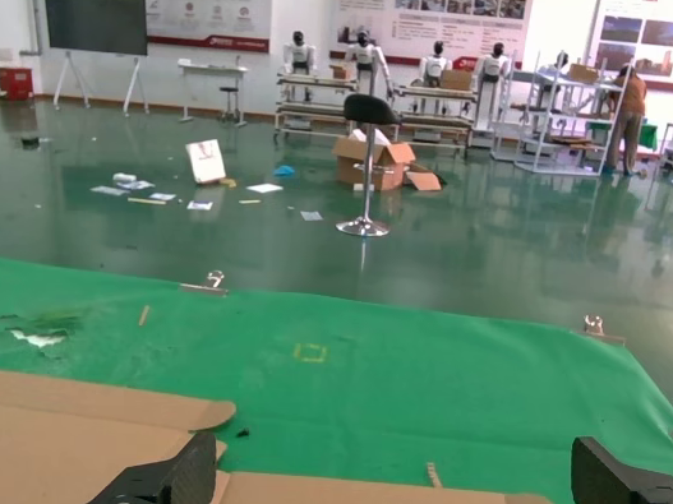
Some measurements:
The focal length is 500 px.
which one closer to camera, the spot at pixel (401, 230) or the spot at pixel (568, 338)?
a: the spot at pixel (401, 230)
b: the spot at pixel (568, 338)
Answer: b
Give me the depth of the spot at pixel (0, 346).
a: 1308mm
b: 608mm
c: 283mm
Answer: b
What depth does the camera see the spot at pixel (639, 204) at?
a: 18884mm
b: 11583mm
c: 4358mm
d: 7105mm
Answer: c
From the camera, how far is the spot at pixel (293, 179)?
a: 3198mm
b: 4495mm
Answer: b
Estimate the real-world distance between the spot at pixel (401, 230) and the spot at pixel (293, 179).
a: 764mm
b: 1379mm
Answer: b
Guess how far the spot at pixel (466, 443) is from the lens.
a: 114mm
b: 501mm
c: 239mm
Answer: b
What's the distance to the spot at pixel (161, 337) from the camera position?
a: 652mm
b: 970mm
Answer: a
